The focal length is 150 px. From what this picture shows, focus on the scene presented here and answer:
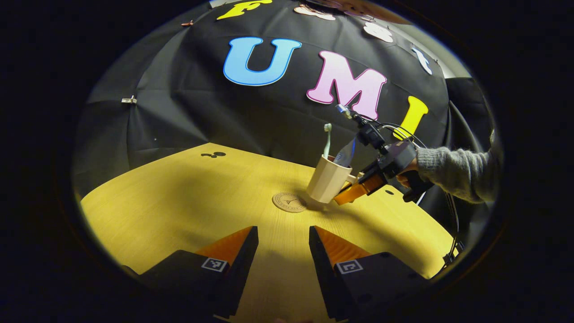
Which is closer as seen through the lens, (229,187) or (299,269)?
(299,269)

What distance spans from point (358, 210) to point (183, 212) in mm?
465

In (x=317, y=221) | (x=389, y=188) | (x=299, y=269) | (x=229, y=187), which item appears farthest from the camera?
(x=389, y=188)

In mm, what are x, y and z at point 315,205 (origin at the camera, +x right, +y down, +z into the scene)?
(82, 126, 380)

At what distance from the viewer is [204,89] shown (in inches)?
19.67

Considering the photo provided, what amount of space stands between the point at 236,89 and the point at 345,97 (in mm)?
481

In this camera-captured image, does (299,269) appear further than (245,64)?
No

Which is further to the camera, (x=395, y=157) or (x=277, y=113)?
(x=277, y=113)

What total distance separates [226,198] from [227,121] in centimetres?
47.6

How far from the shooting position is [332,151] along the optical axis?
65.8 centimetres

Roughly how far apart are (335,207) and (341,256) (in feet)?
1.070

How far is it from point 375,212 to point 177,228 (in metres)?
0.536

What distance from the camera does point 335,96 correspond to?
52.6cm

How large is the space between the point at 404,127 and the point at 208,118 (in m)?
1.013

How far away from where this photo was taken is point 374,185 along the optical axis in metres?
0.250

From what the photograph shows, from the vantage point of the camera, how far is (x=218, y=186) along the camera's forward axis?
341mm

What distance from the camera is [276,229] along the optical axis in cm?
25.5

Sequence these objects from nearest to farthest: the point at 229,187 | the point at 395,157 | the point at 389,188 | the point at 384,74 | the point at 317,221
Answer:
the point at 395,157 → the point at 317,221 → the point at 229,187 → the point at 384,74 → the point at 389,188

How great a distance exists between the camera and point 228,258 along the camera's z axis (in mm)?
78

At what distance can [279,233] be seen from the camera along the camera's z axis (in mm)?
245

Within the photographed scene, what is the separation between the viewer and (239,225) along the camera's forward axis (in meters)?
0.234

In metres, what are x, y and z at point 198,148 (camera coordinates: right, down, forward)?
(-0.402, -0.089, 0.564)

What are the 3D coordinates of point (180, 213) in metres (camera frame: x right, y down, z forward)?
(-0.201, 0.102, 0.204)
